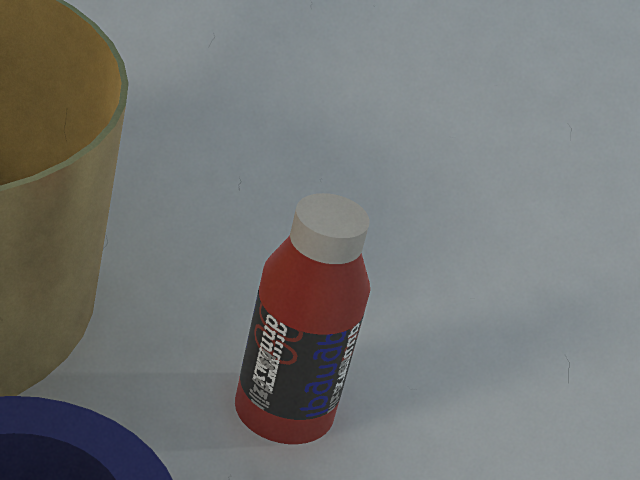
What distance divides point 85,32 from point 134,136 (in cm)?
14.5

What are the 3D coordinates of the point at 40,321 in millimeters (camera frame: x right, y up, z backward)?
(-116, -34, -543)

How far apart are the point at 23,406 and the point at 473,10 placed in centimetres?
56.8

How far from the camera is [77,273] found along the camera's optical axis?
553 millimetres

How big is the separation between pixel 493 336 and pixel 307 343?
0.503 ft

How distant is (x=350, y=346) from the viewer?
547 mm

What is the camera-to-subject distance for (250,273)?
658 mm

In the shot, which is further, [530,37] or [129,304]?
[530,37]

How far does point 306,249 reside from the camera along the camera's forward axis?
51.8 cm

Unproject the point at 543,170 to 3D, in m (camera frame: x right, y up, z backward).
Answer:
(0.136, 0.042, -0.795)

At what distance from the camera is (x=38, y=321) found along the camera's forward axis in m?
0.542

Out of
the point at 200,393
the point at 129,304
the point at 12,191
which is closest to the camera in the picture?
the point at 12,191

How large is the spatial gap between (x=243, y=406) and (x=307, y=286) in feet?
0.252

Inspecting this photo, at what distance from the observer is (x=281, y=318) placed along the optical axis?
0.531 m

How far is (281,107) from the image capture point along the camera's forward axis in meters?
0.794

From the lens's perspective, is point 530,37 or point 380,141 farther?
point 530,37

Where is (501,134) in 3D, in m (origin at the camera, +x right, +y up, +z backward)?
(0.114, 0.066, -0.820)

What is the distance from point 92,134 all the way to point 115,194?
0.083 meters

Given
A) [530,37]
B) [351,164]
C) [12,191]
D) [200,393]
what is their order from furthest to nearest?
[530,37]
[351,164]
[200,393]
[12,191]

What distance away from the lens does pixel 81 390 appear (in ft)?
1.867

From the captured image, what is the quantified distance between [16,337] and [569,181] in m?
0.382

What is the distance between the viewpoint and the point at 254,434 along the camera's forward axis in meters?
0.568
